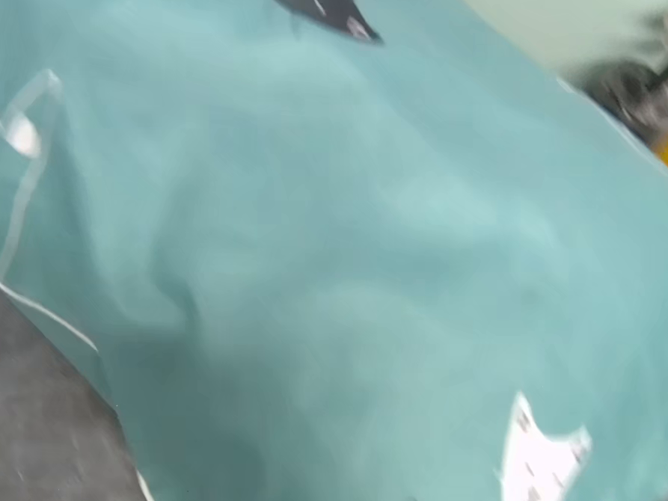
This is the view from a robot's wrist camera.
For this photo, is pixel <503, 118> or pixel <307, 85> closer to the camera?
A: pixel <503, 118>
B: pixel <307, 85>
B: pixel <307, 85>
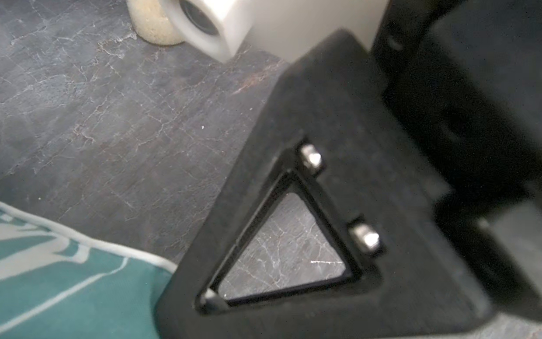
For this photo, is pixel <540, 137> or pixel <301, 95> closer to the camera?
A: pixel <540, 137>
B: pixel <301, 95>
A: pixel <540, 137>
